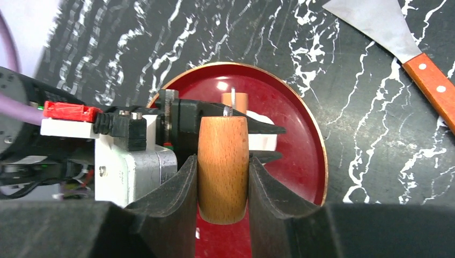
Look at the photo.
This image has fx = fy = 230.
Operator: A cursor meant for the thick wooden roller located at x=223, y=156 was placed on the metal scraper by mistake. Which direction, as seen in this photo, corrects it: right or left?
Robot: left
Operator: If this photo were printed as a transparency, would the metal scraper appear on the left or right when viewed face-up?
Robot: right
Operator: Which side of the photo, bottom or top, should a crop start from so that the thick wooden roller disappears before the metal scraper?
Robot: bottom
